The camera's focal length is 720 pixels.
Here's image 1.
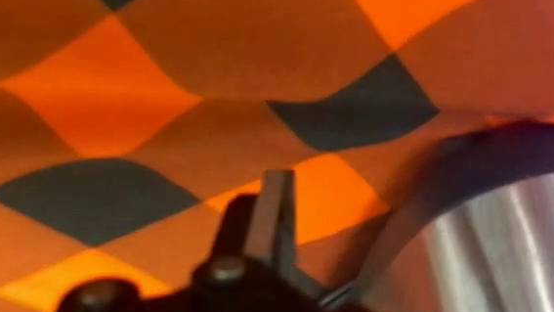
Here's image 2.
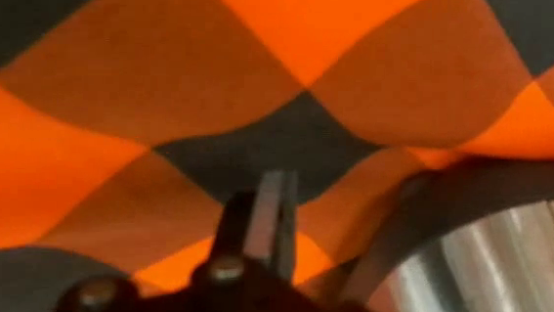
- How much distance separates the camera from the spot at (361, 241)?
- approximately 19.1 centimetres
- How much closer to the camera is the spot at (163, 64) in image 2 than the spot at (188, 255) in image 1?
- 9.0 centimetres
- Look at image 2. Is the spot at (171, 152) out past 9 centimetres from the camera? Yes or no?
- yes
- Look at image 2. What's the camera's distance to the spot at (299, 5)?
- approximately 12.9 centimetres
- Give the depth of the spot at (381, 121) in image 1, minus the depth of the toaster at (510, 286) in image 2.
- 2.7 centimetres
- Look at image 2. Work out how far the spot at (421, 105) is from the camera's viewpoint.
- approximately 15.3 centimetres
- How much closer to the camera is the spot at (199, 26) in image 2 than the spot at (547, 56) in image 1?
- 2.6 centimetres
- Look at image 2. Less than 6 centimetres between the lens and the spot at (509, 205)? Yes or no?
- no
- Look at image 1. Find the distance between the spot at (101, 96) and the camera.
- approximately 16.2 centimetres
